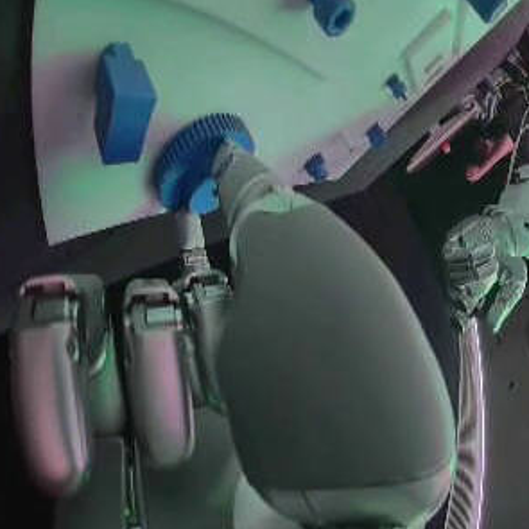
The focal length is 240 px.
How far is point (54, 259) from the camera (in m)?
0.126
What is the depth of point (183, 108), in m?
0.098
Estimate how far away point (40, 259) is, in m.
0.115
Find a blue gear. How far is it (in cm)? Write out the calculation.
Position in the image: (182, 174)
Edges: (169, 209), (231, 115)
Span in pixels = sqrt((231 - 169)^2 + (209 - 115)^2) = 113 px
Real span: about 5.5 cm
Distance from the camera = focal length * real span / span in pixels = 240 * 5.5 / 113 = 11.7 cm
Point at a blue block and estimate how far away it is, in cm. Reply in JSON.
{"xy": [124, 90], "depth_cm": 5.1}
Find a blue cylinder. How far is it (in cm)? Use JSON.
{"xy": [334, 9], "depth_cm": 6.0}
